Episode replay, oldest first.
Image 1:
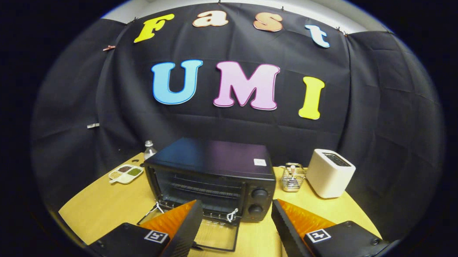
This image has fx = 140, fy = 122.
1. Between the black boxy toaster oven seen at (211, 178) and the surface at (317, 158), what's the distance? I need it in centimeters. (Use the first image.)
About 43.8 cm.
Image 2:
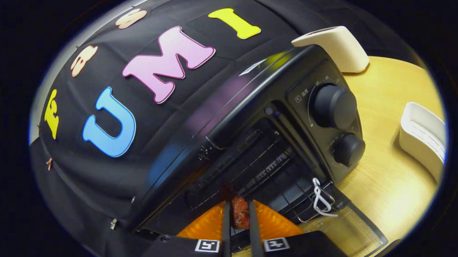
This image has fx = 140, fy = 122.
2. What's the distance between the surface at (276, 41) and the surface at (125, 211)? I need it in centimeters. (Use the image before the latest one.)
Looks like 120.3 cm.
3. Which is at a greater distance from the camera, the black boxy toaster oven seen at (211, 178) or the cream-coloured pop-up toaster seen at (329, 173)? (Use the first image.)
The cream-coloured pop-up toaster is the farther one.
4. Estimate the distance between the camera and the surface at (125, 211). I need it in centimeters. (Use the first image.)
29.9 cm or so.
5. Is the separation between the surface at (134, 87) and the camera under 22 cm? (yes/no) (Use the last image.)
No
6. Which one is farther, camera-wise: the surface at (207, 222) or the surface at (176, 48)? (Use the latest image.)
My answer is the surface at (176, 48).
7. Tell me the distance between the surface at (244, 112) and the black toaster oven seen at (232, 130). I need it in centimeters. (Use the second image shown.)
1.4 cm
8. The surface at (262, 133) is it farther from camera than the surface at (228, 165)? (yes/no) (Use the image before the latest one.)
Yes
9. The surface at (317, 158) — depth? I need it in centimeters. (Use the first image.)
48.1 cm.
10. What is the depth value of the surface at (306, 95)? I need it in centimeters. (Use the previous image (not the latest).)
Estimated at 76.0 cm.
